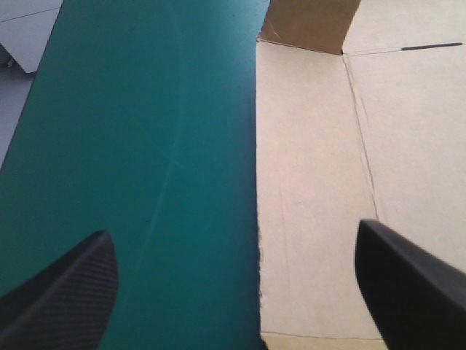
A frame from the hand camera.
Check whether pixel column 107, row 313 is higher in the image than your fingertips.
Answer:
No.
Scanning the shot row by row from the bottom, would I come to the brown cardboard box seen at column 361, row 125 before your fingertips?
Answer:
No.
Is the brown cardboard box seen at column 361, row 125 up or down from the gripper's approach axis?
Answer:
Down.
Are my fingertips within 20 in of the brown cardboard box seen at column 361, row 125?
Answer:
Yes.
